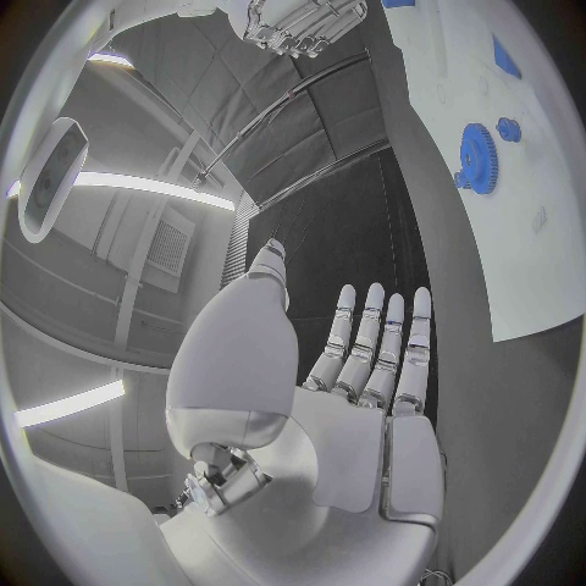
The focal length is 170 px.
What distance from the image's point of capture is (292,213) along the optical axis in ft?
3.550

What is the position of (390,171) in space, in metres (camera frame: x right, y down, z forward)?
(0.500, -0.524, 0.722)

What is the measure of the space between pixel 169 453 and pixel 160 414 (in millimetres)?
335

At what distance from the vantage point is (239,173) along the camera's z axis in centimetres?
119.5

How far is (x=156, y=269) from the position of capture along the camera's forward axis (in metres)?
1.447

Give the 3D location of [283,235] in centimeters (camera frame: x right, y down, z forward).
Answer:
(-8.5, -31.3, 108.8)

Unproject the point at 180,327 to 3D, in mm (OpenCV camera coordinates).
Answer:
(-1324, 310, 1616)

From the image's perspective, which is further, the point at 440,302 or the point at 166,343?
the point at 166,343

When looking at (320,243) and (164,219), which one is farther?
(164,219)

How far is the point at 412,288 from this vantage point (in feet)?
2.043

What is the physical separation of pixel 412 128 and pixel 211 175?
2.668 meters

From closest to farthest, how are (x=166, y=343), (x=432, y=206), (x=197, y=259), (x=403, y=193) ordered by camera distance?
(x=432, y=206) → (x=403, y=193) → (x=166, y=343) → (x=197, y=259)

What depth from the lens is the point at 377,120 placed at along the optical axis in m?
0.750

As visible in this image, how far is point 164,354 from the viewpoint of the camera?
55.63 inches

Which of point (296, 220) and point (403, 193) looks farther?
point (296, 220)

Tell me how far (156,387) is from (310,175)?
2074 millimetres

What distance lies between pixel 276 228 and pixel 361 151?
727 mm

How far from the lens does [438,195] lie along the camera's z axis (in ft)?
0.728

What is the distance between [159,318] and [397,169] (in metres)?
2.275

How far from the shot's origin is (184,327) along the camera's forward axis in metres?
1.649

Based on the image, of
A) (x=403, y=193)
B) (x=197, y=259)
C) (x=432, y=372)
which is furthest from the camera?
(x=197, y=259)

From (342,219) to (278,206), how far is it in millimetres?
535

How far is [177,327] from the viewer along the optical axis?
1595mm
